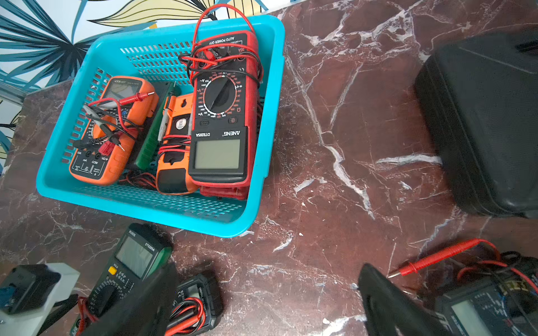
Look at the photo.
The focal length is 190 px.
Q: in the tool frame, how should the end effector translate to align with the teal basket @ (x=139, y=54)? Roughly 226 millimetres to the left and 104 millimetres up.
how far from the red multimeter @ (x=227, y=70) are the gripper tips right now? Estimated at 216 millimetres.
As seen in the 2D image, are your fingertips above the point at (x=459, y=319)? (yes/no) Yes.
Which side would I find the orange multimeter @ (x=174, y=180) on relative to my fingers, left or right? Hmm, left.
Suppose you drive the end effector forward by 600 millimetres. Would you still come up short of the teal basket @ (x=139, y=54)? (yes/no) no
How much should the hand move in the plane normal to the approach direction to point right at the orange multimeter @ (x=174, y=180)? The sideways and vertical offset from the gripper's axis to the orange multimeter @ (x=174, y=180) is 140 millimetres to the left and 61 millimetres down.
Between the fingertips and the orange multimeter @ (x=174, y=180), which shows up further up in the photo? The orange multimeter @ (x=174, y=180) is further up in the photo.
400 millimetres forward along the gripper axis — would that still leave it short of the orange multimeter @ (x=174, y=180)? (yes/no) no
